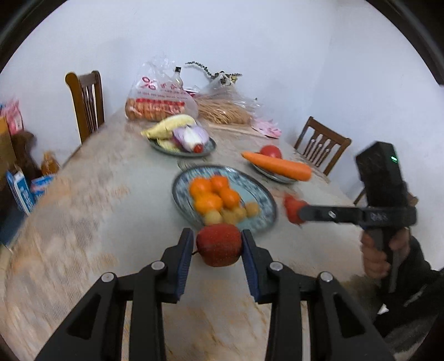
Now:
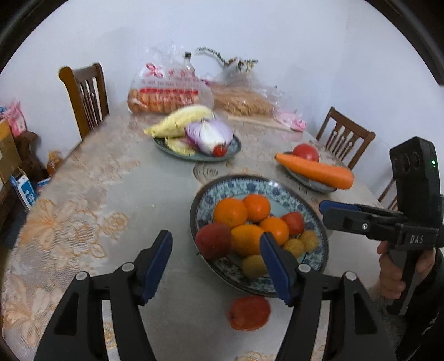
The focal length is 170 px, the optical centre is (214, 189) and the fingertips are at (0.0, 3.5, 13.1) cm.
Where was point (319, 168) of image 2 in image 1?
[280, 163]
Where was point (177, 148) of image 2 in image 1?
[166, 146]
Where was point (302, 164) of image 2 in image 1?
[263, 160]
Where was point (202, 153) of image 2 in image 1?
[184, 150]
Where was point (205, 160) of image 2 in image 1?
[187, 155]
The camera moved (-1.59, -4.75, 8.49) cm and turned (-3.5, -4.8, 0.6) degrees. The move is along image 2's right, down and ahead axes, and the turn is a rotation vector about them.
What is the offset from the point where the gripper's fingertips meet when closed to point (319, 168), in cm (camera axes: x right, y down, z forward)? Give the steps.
Match in image 1: (280, 163)
Lens distortion: too large to triangulate
Estimated depth ~ 27.2 cm
Right of the camera ~ 19.5 cm
Down from the camera ~ -3.9 cm
Offset = (right, down, depth) - fingertips = (19.5, -3.9, 27.2) - (0.0, 3.5, 13.1) = (19.5, -7.4, 14.1) cm
Would the fingertips close on that exact spot? no
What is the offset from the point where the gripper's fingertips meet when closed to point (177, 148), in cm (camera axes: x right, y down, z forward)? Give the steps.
Match in image 1: (166, 146)
Lens distortion: too large to triangulate
Estimated depth ~ 27.0 cm
Right of the camera ~ -6.1 cm
Down from the camera ~ -6.8 cm
Offset = (right, down, depth) - fingertips = (-6.1, -6.8, 27.0) - (0.0, 3.5, 13.1) = (-6.1, -10.3, 13.9) cm
Would the fingertips close on that exact spot? no
